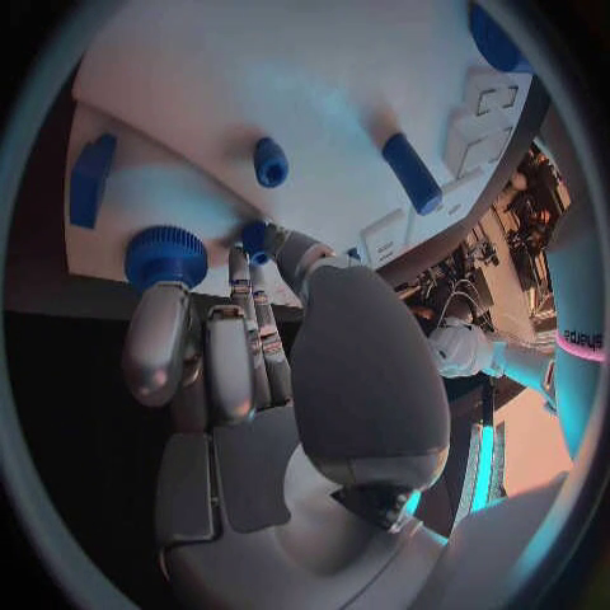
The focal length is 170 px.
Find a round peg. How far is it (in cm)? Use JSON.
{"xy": [271, 162], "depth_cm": 5.5}
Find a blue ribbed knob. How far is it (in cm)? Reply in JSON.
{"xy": [167, 258], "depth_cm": 8.7}
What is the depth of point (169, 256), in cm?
8.7
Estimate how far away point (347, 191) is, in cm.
10.6
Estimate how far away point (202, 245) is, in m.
0.11
